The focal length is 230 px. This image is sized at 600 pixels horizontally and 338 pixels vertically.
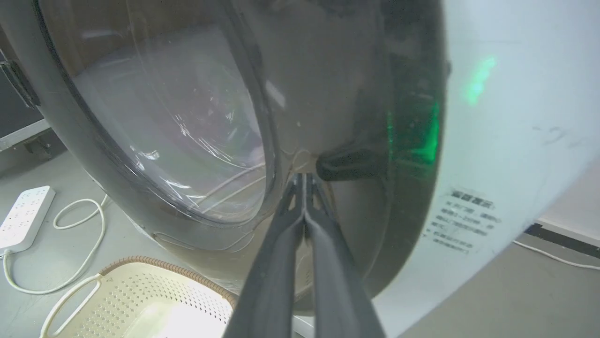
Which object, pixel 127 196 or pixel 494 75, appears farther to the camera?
pixel 127 196

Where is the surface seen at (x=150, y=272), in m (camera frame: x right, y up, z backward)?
(-0.296, -0.211, -0.448)

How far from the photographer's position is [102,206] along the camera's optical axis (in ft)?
2.331

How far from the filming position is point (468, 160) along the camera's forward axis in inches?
4.35

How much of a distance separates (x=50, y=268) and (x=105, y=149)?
53.3 centimetres

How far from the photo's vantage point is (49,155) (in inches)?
34.56

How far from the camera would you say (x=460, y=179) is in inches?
4.61

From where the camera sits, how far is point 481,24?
82mm

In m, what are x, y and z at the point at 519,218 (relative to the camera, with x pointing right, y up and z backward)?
(0.114, -0.027, -0.113)

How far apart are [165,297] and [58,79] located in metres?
0.460

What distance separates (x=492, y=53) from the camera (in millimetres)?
85

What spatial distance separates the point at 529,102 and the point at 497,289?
27.63 inches

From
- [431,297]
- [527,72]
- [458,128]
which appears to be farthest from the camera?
[431,297]

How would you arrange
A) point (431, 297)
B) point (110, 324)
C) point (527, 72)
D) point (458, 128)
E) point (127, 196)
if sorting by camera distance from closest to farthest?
point (527, 72) < point (458, 128) < point (431, 297) < point (127, 196) < point (110, 324)

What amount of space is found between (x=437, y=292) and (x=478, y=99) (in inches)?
6.05

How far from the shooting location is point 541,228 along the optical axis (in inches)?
24.39

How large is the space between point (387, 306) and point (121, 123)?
1.286ft

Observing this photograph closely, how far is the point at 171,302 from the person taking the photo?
499 mm

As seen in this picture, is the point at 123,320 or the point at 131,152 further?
the point at 123,320

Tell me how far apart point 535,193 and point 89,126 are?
17.60 inches

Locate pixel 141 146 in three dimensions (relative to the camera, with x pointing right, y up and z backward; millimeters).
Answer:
(-222, 29, -321)

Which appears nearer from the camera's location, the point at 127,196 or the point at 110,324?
the point at 127,196

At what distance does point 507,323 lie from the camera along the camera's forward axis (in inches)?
19.36
